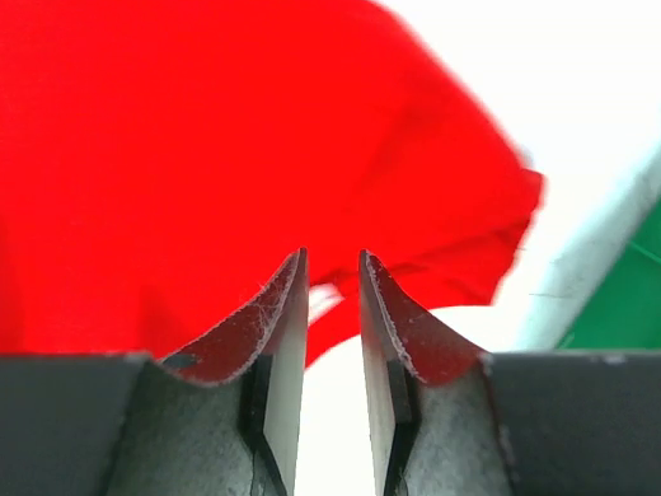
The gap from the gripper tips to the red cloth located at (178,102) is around 0.090 m.
